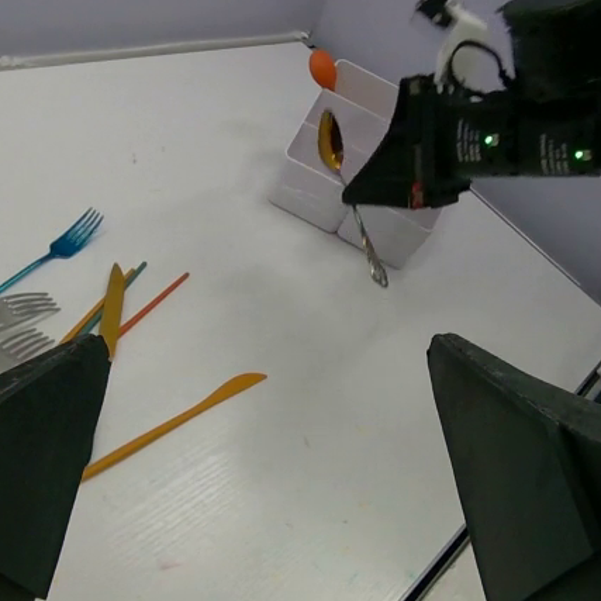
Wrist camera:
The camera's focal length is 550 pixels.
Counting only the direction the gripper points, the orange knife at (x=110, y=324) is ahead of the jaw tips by nineteen centimetres.
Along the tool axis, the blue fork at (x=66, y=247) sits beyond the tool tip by twenty-seven centimetres.
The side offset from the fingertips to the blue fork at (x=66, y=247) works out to twenty centimetres to the left.
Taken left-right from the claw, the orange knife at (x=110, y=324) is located fifteen centimetres to the left.
